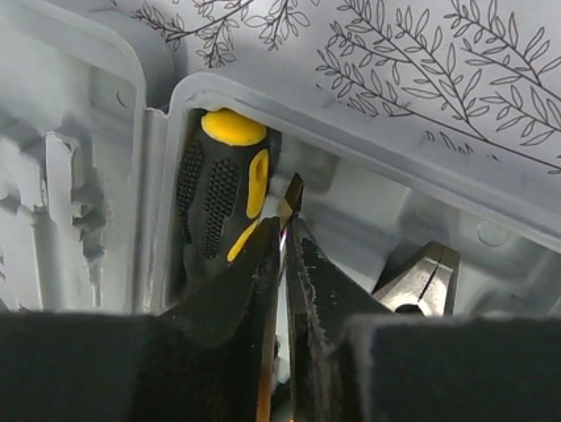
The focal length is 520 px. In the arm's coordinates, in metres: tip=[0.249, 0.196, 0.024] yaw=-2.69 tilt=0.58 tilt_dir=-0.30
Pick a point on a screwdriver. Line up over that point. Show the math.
Screwdriver: pixel (223, 173)
Going straight down, the gripper lands at: (303, 206)
Offset right in the picture ≈ -0.014 m
Offset up in the picture ≈ 0.020 m
Picture right, in the arm's axes = (cos(yaw), sin(yaw)) = (cos(-2.69), sin(-2.69)) = (-0.900, -0.436)
Picture up, in the arm's axes = (-sin(yaw), cos(yaw)) = (0.436, -0.900)
Move = offset right · picture right + offset up · picture up = -0.014 · (-0.900, -0.436) + 0.020 · (0.436, -0.900) = (0.021, -0.012) m
Target = tip + move = (0.249, 0.196) + (0.021, -0.012) = (0.270, 0.184) m
Distance to move = √(0.021² + (-0.012)²) = 0.024 m
Lined up already (within 0.02 m)? 0.024 ≥ 0.02, so no
